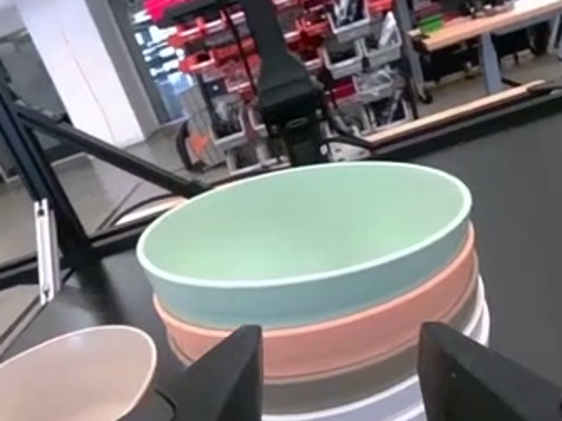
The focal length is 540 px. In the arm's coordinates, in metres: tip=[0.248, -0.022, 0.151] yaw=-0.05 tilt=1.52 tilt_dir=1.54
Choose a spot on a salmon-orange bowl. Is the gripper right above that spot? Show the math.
Salmon-orange bowl: at (329, 326)
Spot straight below the gripper: below the image
Gap right in the image ~ -0.010 m
Gap up in the image ~ 0.082 m
Image right, in the arm's axes = (cos(yaw), sin(yaw)) = (cos(-0.05), sin(-0.05)) = (0.999, -0.050)
Image up, in the arm's axes = (-sin(yaw), cos(yaw)) = (0.050, 0.999)
Move = gap right * image right + gap up * image up = -0.010 * (0.999, -0.050) + 0.082 * (0.050, 0.999) = (-0.006, 0.082) m
Target = tip + move = (0.248, -0.022) + (-0.006, 0.082) = (0.242, 0.060) m
Distance to move = sqrt((-0.006)**2 + 0.082**2) = 0.082 m
Lined up (within 0.02 m)? 0.082 >= 0.02, so no
